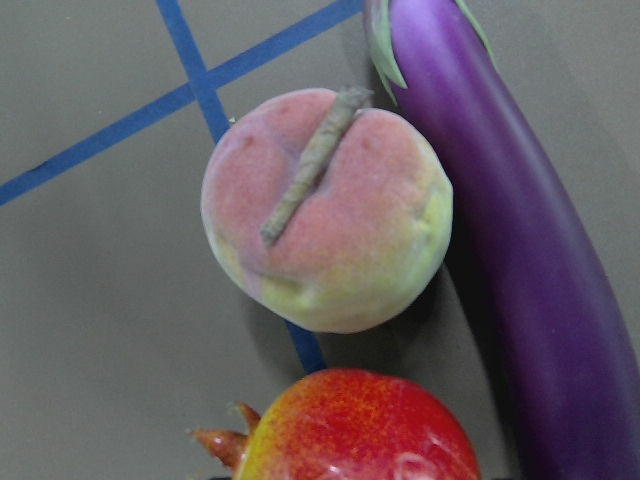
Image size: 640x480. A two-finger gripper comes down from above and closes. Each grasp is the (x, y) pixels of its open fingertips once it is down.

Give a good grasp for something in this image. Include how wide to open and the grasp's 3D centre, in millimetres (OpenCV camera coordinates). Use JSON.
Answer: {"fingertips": [[258, 321], [401, 97]], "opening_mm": 90, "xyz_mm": [3, -9, 156]}

